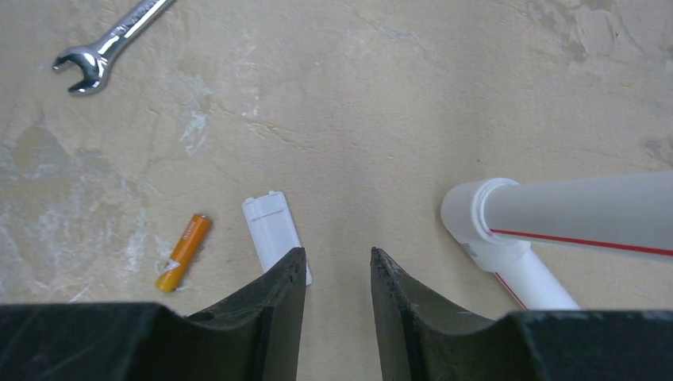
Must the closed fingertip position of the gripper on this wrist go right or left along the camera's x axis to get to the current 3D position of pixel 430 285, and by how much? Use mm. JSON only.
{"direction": "right", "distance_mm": 55}

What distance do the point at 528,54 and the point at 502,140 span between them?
62mm

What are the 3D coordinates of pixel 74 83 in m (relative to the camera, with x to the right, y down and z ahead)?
(-0.143, -0.060, 0.182)

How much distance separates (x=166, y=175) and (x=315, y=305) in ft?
0.36

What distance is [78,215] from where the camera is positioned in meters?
0.18

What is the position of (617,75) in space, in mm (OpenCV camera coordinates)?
(192, -84, 238)

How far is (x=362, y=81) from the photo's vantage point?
20.8cm

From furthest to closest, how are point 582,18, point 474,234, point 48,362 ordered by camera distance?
point 582,18 → point 474,234 → point 48,362

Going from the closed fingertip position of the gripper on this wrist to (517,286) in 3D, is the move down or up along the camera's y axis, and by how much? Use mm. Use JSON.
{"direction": "down", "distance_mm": 26}

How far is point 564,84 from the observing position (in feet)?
0.76

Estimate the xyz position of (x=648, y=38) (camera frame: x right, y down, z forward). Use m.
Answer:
(0.217, -0.112, 0.243)

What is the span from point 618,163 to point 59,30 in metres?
0.35

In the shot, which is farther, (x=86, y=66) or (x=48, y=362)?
(x=86, y=66)

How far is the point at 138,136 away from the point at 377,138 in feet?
0.44

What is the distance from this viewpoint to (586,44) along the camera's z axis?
0.23 m

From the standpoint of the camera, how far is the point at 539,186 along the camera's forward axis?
13.8 cm

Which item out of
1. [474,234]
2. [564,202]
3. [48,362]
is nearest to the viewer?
[48,362]

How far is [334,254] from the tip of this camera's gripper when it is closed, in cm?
5.4

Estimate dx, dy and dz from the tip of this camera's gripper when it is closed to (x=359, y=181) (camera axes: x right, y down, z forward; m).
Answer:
(0.012, -0.034, 0.057)

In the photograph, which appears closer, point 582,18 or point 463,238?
point 463,238

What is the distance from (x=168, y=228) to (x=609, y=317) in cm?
19.6

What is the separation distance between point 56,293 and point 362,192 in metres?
0.17

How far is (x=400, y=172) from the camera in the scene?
210 millimetres

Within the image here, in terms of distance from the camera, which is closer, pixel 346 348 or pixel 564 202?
pixel 564 202

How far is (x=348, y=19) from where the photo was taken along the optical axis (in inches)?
8.18

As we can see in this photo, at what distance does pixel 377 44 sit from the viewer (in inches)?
8.27

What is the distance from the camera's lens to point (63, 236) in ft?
0.59
